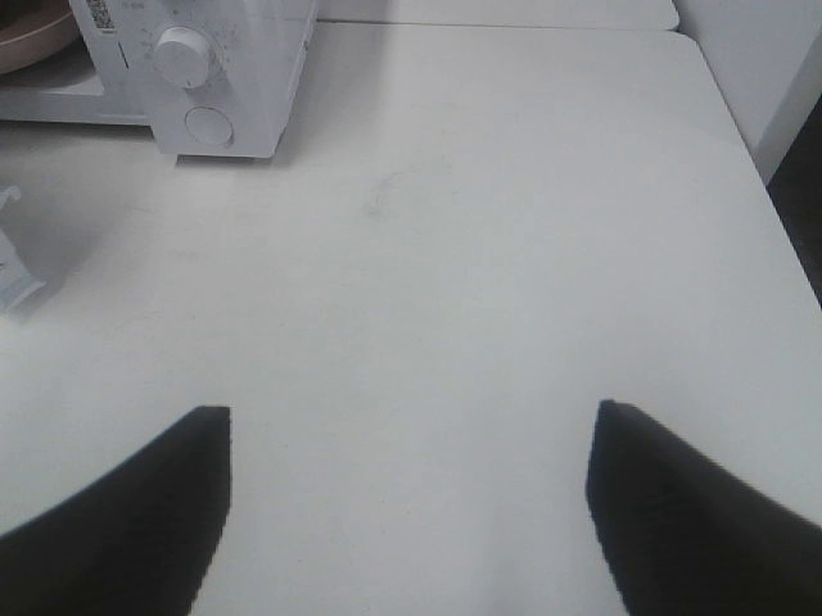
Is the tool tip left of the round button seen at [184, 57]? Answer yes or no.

No.

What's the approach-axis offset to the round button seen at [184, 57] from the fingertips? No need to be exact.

36 centimetres.

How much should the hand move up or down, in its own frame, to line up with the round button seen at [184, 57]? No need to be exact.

Up by 6 centimetres.

